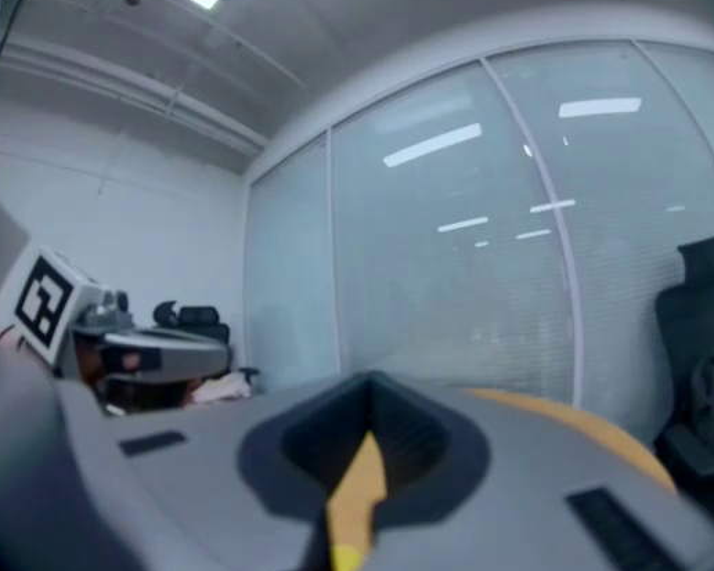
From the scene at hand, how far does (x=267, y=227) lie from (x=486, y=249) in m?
1.532

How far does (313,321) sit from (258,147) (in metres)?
1.850

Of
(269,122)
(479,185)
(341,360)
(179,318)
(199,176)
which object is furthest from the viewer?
(269,122)

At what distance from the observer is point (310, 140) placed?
1334 millimetres

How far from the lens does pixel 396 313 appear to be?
92.6 cm

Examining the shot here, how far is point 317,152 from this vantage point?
1.296 metres

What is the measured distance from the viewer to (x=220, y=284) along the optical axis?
5.526 feet

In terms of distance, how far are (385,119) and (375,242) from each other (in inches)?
29.65

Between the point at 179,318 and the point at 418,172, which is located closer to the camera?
the point at 418,172

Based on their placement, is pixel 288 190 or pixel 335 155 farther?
pixel 288 190

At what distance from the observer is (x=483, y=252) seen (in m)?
0.716

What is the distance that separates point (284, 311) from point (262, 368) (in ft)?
1.897

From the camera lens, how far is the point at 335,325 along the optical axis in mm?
1116

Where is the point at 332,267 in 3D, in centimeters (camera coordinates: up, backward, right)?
(9.9, -114.6, -13.4)

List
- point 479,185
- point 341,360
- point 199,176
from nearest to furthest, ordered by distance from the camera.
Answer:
1. point 479,185
2. point 341,360
3. point 199,176

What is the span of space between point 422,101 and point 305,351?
162.0cm

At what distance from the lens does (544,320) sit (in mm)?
578

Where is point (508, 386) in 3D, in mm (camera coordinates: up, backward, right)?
(-387, -634, 559)

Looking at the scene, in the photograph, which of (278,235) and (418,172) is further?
(278,235)

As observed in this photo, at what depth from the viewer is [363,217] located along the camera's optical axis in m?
1.052

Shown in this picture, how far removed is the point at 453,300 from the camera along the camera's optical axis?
78.1 centimetres

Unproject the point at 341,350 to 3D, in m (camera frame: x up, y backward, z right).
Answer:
(-0.349, -1.098, -0.086)

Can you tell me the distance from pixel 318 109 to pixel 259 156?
0.825 metres
